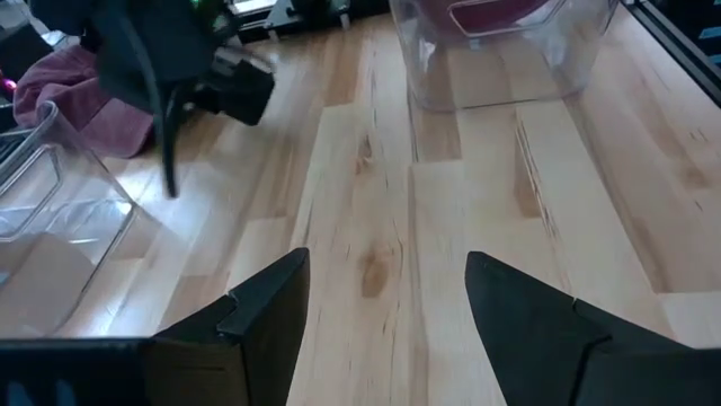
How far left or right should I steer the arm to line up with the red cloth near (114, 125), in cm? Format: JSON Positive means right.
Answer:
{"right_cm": -29}
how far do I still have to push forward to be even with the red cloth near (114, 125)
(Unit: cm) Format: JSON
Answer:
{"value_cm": 31}
